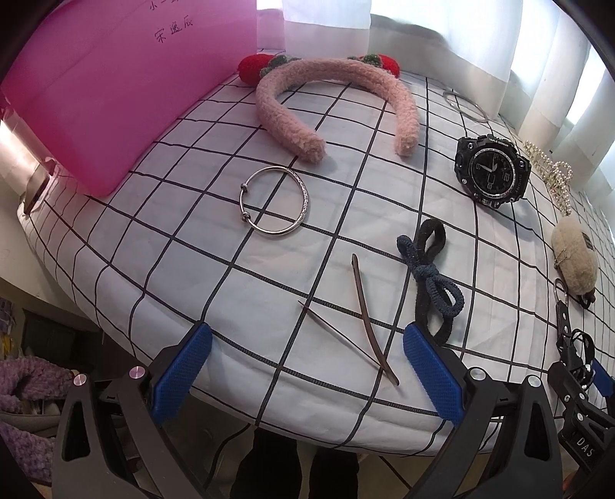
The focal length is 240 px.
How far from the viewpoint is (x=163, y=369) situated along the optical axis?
6.8 cm

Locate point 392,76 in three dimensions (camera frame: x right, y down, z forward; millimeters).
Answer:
(88, -186, 178)

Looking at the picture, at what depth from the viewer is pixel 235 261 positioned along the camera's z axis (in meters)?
0.129

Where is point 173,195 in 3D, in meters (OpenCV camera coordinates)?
(-0.098, -0.046, 0.150)

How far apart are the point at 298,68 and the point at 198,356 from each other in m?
0.263

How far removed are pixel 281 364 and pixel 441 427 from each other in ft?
0.323

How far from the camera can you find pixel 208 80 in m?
0.197

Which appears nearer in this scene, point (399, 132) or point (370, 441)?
point (370, 441)

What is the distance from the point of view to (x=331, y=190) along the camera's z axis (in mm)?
150

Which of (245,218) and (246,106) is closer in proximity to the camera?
(245,218)

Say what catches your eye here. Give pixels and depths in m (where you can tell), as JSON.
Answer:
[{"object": "black watch", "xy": [490, 171], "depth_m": 0.126}, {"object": "pink fuzzy headband", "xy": [333, 68], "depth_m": 0.196}, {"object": "silver bangle", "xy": [274, 200]}, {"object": "dark hair tie", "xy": [432, 284]}, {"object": "pink box", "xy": [107, 88]}, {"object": "brown hair stick", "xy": [366, 318], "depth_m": 0.115}]

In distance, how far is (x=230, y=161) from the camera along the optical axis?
162 mm

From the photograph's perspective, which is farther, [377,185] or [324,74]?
[324,74]

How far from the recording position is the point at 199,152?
0.553ft

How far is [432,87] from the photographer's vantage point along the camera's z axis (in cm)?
23.9

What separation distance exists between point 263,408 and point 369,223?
0.398ft

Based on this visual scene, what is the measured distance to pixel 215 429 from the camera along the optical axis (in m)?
0.671

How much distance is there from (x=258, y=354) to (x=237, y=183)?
0.112 metres
